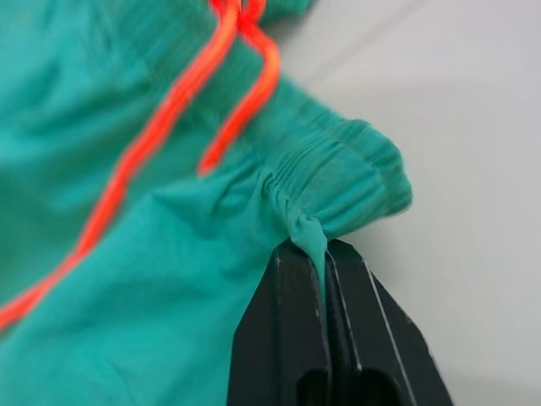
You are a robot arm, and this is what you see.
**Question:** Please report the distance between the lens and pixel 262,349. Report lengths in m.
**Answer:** 0.061

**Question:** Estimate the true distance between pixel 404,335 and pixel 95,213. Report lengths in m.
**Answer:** 0.088

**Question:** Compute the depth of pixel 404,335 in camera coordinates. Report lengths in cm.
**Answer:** 6.3

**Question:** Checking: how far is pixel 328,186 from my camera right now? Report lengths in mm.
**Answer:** 89

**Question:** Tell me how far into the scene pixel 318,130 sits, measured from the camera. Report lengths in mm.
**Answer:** 98

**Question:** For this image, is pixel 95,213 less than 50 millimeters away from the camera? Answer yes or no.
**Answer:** No.

